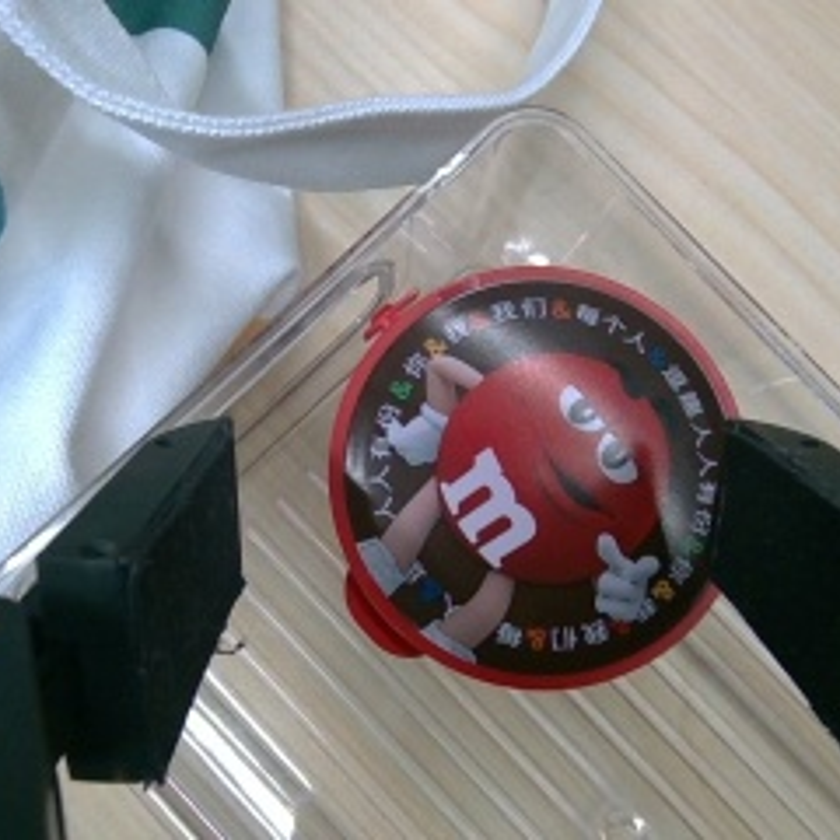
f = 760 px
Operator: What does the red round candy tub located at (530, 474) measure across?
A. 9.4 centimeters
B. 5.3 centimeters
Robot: B
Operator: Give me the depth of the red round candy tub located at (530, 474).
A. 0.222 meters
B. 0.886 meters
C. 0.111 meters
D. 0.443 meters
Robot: C
